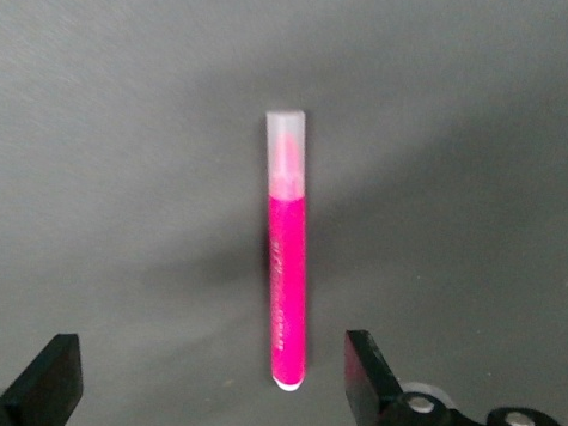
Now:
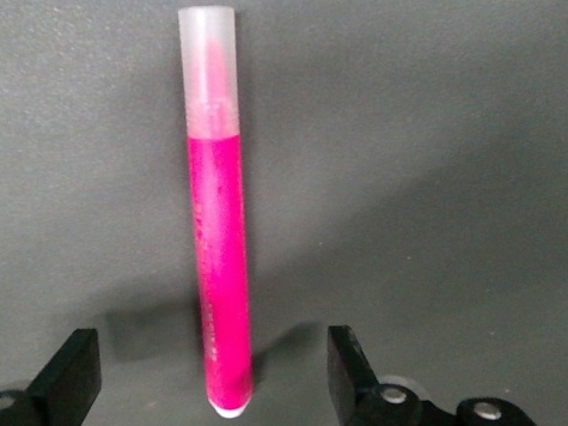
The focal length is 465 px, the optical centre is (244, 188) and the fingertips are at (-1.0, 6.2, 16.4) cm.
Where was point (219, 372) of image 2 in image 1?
[285, 357]
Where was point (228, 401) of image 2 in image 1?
[289, 378]
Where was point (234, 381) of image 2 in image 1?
[294, 365]
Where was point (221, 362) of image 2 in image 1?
[287, 350]
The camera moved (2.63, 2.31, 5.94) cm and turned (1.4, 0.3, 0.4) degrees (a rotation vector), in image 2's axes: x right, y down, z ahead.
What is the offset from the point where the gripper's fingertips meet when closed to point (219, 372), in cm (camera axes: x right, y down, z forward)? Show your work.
Same point in image 1: (285, 357)
Lens distortion: small
With the camera's turn undone = (285, 357) rotated by (-1.4, -0.3, -0.4) degrees = (284, 370)
Disparity in x = 284 - 219 = 65 px
Pixels from centre = 284 - 244 = 40 px
Depth = (focal length × move right - pixels from centre × move ahead) / disparity = (465 × 2.63 - 40 × 5.94) / 65 = (1222.95 - 237.6) / 65 = 985.35 / 65 = 15.2 cm
Right of the camera = (x - centre x) × depth / focal length = (219 - 244) × 15.2 / 465 = -0.8 cm
Down from the camera = (y - centre y) × depth / focal length = (372 - 188) × 15.2 / 465 = 6.0 cm
Offset = (right, down, depth) - fingertips = (-0.8, 6.0, 15.2) - (-1.0, 6.2, 16.4) = (0.2, -0.2, -1.2) cm
Between the fingers? yes
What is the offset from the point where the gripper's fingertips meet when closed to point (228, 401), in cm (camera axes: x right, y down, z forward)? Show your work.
Same point in image 1: (289, 378)
Lens distortion: small
With the camera's turn undone = (289, 378) rotated by (-1.4, -0.3, -0.4) degrees = (288, 391)
Disparity in x = 288 - 228 = 60 px
Pixels from centre = 288 - 244 = 44 px
Depth = (focal length × move right - pixels from centre × move ahead) / disparity = (465 × 2.63 - 44 × 5.94) / 60 = (1222.95 - 261.36) / 60 = 961.59 / 60 = 16.0 cm
Right of the camera = (x - centre x) × depth / focal length = (228 - 244) × 16.0 / 465 = -0.6 cm
Down from the camera = (y - centre y) × depth / focal length = (401 - 188) × 16.0 / 465 = 7.3 cm
Offset = (right, down, depth) - fingertips = (-0.6, 7.3, 16.0) - (-1.0, 6.2, 16.4) = (0.4, 1.1, -0.4) cm
Between the fingers? maybe
